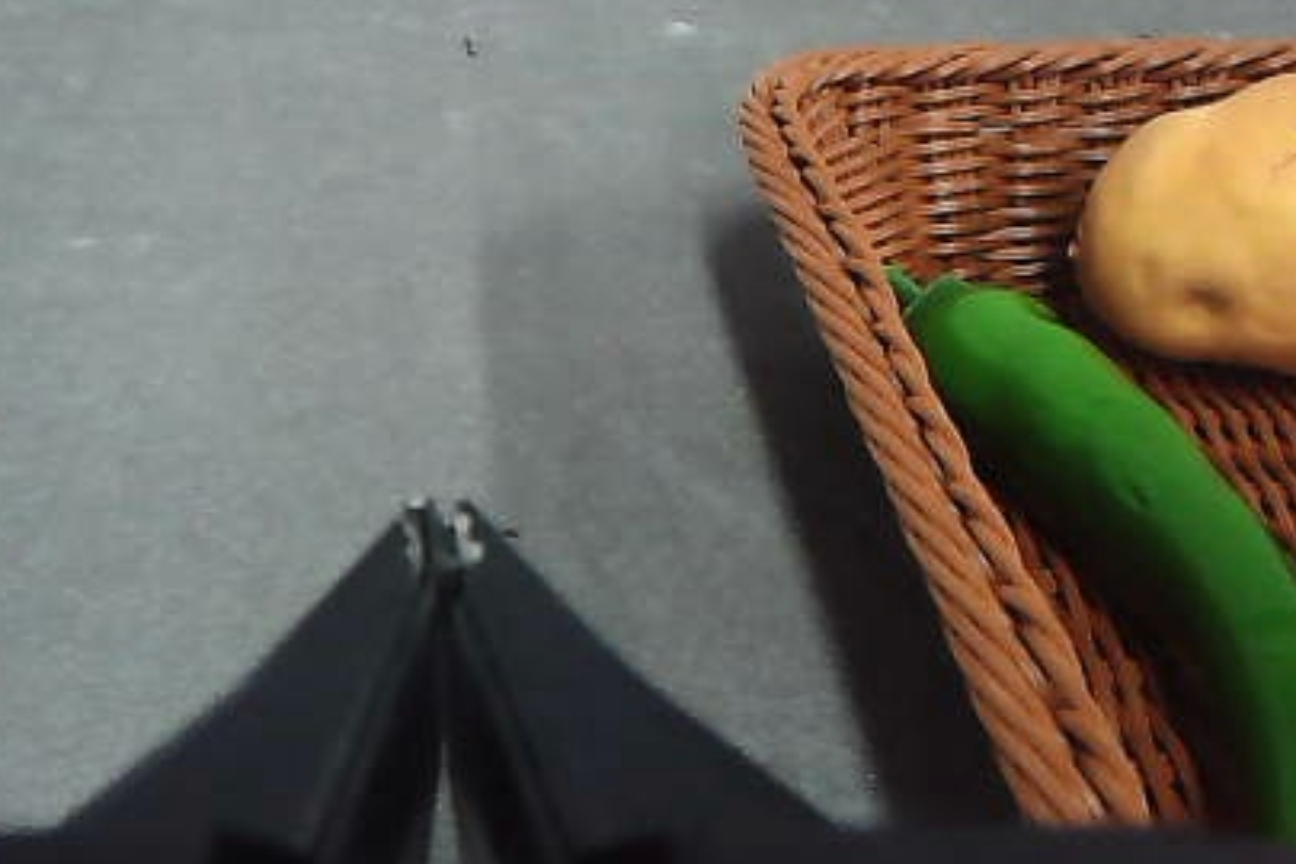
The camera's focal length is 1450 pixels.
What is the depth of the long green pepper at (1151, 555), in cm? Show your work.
True size: about 2.8 cm
Endpoints: (1106, 589), (1235, 493)
Apparent size = sqrt((1235 - 1106)^2 + (589 - 493)^2) = 161 px
Depth = focal length * true size / apparent size = 1450 * 2.8 / 161 = 25.2 cm
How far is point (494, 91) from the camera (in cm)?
48.7
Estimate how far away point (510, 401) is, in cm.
34.6
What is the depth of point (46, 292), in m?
0.388
